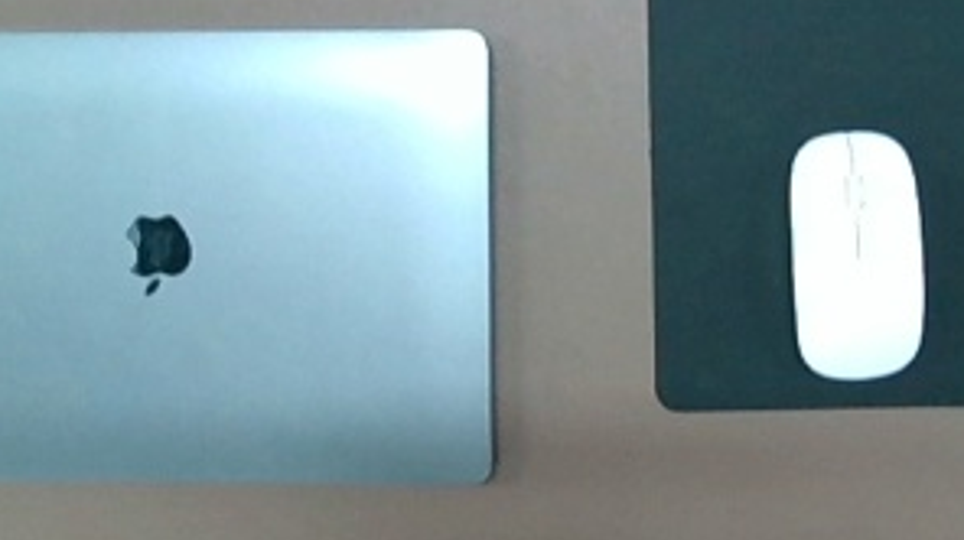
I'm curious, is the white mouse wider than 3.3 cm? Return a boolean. true
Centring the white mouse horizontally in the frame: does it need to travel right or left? left
